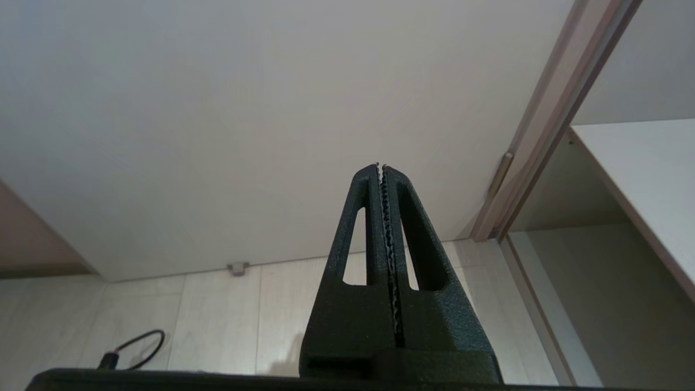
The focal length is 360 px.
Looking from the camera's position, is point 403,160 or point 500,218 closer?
point 403,160

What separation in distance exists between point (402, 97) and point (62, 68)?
0.498 m

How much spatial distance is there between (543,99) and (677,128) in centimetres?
26.6

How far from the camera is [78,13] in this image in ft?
1.458

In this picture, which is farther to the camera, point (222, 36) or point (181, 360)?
point (181, 360)

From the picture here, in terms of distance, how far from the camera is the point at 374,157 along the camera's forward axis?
69.5 centimetres

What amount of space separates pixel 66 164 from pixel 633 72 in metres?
0.958

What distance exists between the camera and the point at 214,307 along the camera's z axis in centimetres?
88.9

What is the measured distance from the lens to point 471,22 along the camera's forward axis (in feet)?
1.676

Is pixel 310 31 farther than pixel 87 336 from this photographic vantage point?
No

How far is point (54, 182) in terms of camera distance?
25.55 inches

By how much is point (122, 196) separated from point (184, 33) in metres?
0.379

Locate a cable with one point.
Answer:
[135, 346]

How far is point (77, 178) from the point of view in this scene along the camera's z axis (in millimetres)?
648

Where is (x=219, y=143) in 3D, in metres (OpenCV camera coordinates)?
(-0.223, -0.090, 0.627)

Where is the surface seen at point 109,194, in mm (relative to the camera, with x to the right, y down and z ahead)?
(-460, -1, 689)

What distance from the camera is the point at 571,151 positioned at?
0.702 metres

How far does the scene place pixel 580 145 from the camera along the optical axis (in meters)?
0.644
